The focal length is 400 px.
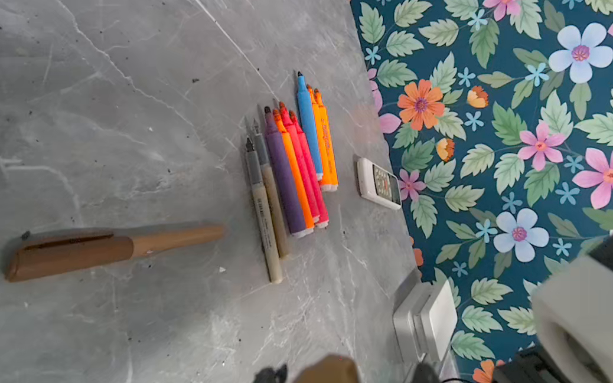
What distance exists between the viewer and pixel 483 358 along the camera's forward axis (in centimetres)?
72.8

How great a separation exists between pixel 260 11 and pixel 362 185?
24.8 centimetres

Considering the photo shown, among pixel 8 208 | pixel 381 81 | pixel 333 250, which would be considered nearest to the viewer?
pixel 8 208

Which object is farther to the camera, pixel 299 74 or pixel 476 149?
pixel 476 149

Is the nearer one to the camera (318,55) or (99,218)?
(99,218)

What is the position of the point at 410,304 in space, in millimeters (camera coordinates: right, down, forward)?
(156, 154, 580)

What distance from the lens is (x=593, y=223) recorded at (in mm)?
607

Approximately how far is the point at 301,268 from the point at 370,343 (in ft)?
0.514

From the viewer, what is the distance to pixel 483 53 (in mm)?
653

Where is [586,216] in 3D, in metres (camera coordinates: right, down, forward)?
(0.465, 0.039, 0.611)

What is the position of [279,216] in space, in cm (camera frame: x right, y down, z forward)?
(-2.2, 2.0, 36.9)

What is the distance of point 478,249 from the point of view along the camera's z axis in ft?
2.323

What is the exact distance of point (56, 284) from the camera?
21.8 centimetres

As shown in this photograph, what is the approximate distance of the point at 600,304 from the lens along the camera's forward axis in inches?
3.78

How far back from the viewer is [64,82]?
0.241 m

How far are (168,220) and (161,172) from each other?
32 mm

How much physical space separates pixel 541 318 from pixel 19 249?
0.220 m

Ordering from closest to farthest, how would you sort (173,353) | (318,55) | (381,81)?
(173,353)
(318,55)
(381,81)

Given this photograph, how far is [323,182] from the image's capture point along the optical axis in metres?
0.448

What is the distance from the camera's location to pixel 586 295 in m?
0.099

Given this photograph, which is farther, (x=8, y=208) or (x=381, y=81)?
(x=381, y=81)

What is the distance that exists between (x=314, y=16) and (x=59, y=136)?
1.335ft

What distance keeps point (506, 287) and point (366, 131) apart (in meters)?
0.373
